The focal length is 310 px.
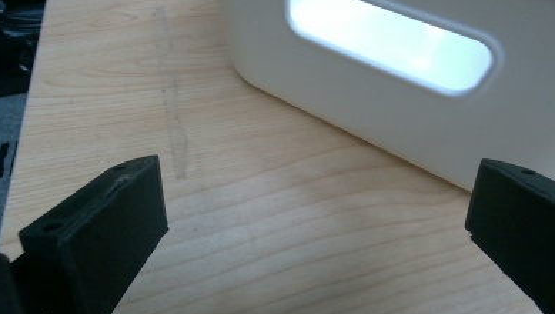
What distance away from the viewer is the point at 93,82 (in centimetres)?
19.0

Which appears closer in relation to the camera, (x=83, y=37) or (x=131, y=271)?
(x=131, y=271)

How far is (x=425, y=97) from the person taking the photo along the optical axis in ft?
0.367

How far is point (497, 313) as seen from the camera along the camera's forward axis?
0.379ft

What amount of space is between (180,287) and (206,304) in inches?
0.50

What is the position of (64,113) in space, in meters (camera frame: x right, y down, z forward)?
(-0.120, -0.025, 0.177)

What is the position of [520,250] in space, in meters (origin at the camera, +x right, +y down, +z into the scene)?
(0.058, 0.022, 0.071)

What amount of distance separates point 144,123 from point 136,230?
0.109 metres

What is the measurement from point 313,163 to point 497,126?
78 millimetres

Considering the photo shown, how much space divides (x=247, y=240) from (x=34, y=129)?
0.443 feet

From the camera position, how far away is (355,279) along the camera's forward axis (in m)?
0.124

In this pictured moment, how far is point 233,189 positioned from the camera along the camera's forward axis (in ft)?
0.484

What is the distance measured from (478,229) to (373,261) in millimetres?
52

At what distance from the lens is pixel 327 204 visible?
0.141 metres

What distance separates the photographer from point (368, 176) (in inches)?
5.84

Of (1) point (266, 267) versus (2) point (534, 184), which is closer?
(2) point (534, 184)

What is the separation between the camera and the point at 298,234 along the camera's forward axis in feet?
0.441

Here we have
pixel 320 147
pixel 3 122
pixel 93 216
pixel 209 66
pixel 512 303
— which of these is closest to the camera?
pixel 93 216

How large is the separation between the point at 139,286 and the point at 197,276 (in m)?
0.023

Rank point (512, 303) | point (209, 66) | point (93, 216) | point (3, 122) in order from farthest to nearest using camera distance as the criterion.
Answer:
point (3, 122) > point (209, 66) > point (512, 303) > point (93, 216)

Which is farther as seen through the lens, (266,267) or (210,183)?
(210,183)

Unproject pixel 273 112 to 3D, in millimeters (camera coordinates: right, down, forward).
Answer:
(-2, -25, 172)

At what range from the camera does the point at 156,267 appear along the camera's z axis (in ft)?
0.423
